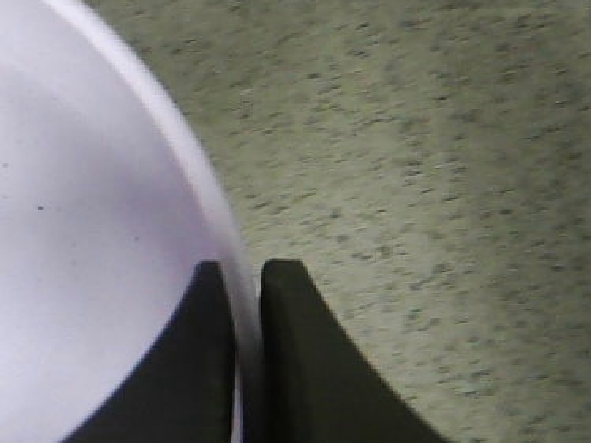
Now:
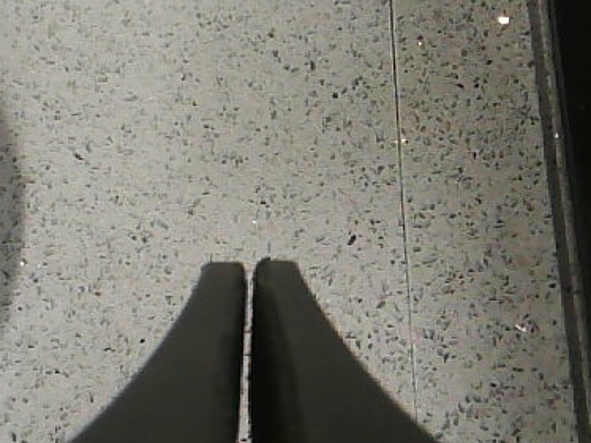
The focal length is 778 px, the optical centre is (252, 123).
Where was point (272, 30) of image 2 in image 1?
[335, 214]
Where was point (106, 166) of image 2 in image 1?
hidden
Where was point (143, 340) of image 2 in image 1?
out of view
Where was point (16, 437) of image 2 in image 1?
out of view
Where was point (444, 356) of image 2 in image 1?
out of view
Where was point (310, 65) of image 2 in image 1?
[382, 255]
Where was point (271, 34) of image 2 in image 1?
[333, 218]
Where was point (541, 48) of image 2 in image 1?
out of view
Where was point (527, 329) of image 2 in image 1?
out of view
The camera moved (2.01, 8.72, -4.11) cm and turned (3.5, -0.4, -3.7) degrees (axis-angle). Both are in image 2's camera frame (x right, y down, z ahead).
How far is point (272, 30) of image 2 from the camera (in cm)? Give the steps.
Match in image 1: (335, 214)
Lens distortion: small
Without the rotation = (335, 214) rotated by (-3.5, 0.4, 3.7) degrees = (334, 268)
Parallax in y = 268 - 30 = 238 px
Pixels from centre = 268 - 123 = 145 px
Depth = (focal length × move down - pixels from centre × move ahead) / parallax = (778 × 8.72 - 145 × (-4.11)) / 238 = (6784.16 - (-595.95)) / 238 = 7380.11 / 238 = 31.0 cm
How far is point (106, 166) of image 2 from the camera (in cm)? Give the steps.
Match in image 1: hidden, so can't triangulate
Estimated depth ≈ 29.6 cm
